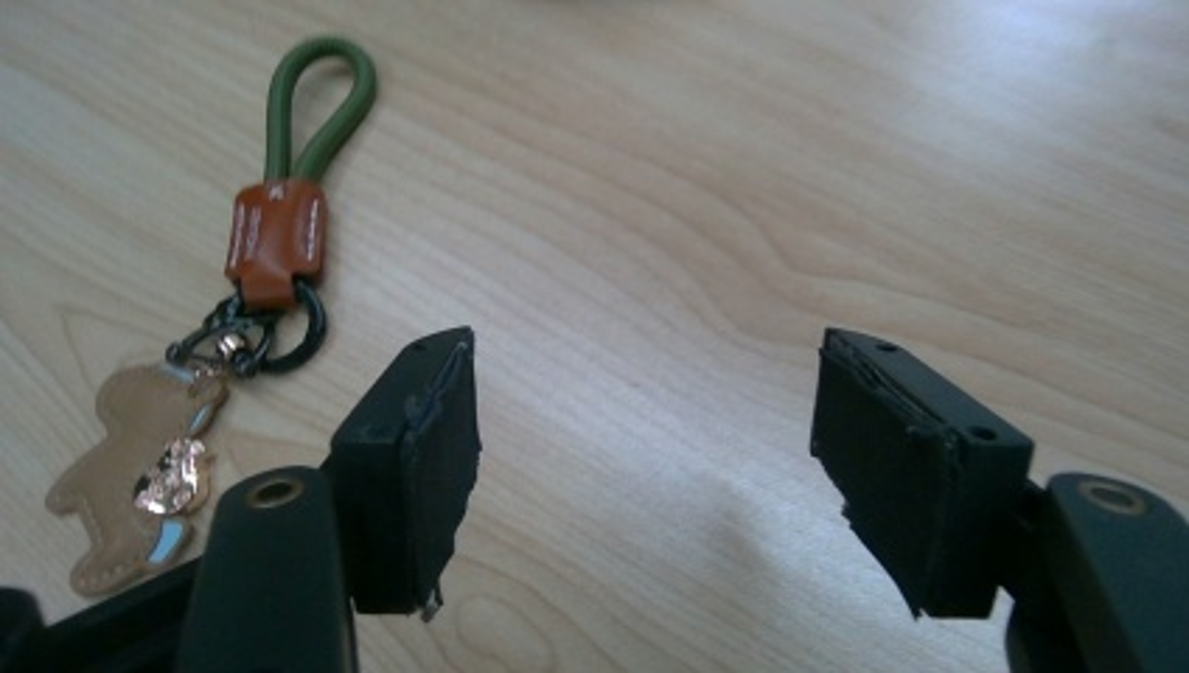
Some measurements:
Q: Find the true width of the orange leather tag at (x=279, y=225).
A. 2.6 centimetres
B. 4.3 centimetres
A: A. 2.6 centimetres
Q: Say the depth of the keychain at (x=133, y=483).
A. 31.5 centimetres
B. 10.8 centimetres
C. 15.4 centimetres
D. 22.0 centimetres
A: C. 15.4 centimetres
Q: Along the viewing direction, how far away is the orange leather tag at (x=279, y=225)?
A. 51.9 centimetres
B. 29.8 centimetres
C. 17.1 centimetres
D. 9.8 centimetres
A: C. 17.1 centimetres
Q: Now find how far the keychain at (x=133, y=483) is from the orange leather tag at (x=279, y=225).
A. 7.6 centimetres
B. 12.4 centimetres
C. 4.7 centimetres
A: A. 7.6 centimetres
